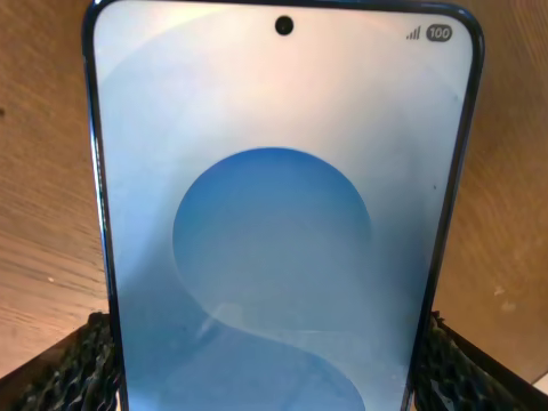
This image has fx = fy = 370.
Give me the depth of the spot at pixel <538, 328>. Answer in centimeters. About 40.5 cm
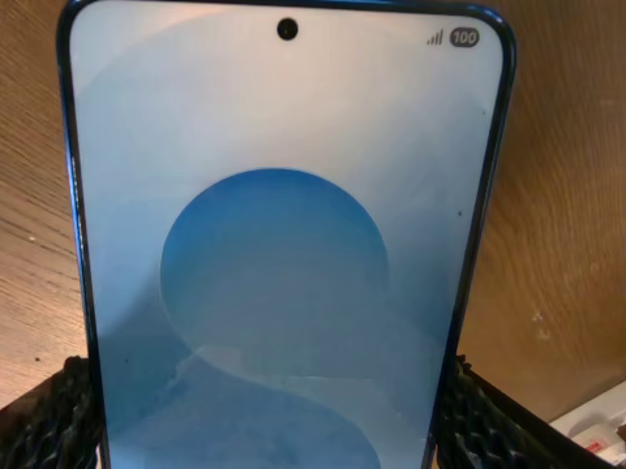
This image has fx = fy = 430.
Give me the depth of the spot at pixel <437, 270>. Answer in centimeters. About 8.2 cm
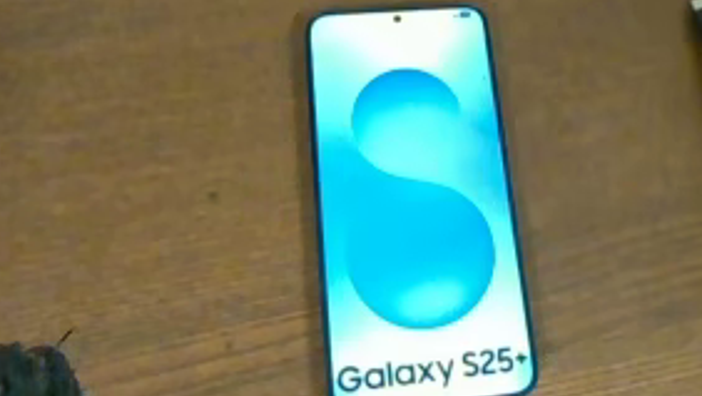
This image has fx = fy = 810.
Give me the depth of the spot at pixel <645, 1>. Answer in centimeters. About 34.6 cm
